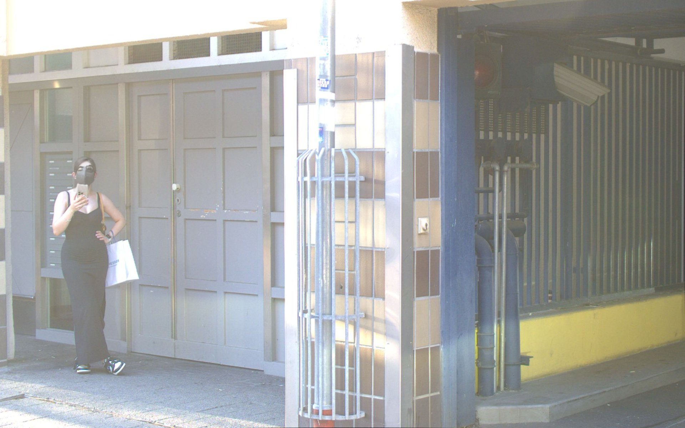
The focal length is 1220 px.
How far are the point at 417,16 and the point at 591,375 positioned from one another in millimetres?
3110

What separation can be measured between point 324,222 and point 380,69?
2.81 ft

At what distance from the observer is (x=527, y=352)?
757cm

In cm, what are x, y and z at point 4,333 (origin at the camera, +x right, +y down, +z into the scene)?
(-248, 91, 904)

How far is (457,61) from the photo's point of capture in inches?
252

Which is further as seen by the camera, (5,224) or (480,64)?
(5,224)

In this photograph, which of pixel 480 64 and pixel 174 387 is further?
pixel 174 387

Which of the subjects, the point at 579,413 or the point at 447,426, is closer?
the point at 447,426

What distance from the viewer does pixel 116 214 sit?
9007 mm

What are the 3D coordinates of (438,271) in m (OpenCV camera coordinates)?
(0.51, 0.31, 6.27)

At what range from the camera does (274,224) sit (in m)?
8.67

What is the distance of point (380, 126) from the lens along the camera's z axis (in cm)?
624

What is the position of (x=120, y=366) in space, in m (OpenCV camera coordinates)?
(-1.57, 1.11, 8.75)

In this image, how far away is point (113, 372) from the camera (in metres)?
8.71

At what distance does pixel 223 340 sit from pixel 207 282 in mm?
458

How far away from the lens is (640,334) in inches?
340

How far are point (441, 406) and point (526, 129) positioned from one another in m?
2.13

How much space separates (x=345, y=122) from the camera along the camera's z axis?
637cm

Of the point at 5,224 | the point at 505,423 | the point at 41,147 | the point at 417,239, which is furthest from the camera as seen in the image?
the point at 41,147

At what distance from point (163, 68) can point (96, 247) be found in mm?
1572

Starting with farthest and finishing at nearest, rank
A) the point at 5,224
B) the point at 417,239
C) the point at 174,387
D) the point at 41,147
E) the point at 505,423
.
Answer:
the point at 41,147 → the point at 5,224 → the point at 174,387 → the point at 505,423 → the point at 417,239

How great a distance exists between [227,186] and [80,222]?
1.11 m

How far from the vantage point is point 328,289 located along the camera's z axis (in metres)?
6.24
